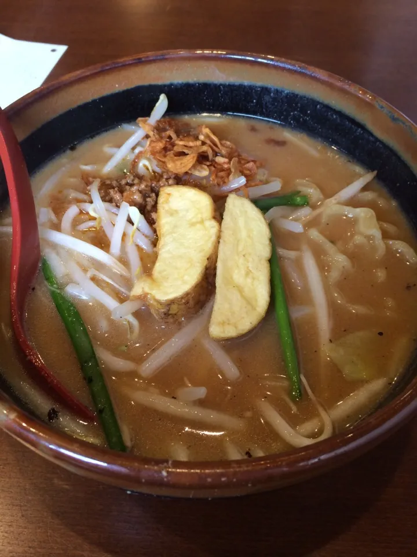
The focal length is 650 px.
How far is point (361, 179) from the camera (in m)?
0.34
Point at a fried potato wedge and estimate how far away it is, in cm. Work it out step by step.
Pixel: (241, 270)
Opposite edges: (234, 336), (247, 199)
Size in the image = sqrt((247 - 234)^2 + (336 - 199)^2) = 138 px
Real size: about 6.2 cm
Depth = focal length * real size / size in the image = 650 * 6.2 / 138 = 29.2 cm
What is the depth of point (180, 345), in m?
0.29
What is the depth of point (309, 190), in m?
0.34
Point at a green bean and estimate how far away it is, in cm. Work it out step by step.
Pixel: (85, 360)
Opposite edges: (43, 257), (123, 451)
Size in the image = sqrt((123 - 43)^2 + (451 - 257)^2) = 210 px
Real size: about 8.8 cm
Depth = focal length * real size / size in the image = 650 * 8.8 / 210 = 27.2 cm
